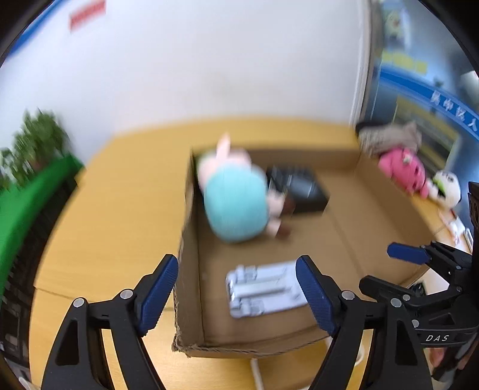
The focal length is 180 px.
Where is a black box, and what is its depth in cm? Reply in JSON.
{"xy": [302, 192], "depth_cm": 31.2}
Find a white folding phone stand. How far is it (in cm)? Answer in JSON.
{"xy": [265, 288], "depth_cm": 20.8}
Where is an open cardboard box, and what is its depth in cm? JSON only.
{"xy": [353, 228], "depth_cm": 30.7}
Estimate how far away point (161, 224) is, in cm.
32.2
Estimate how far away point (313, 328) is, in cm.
18.6
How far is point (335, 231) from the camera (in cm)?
30.5
